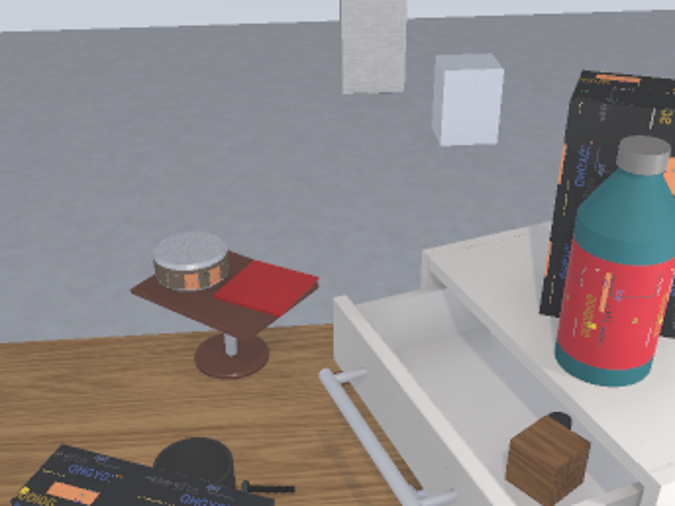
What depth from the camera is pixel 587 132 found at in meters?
0.58

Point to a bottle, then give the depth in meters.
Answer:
(621, 269), 0.541 meters

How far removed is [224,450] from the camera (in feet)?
2.47

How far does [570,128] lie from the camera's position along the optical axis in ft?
1.93

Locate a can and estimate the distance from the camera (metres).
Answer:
[191, 261], 0.965 metres

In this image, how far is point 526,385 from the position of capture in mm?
710

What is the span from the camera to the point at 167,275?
3.178 feet

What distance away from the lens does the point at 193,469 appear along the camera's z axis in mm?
782
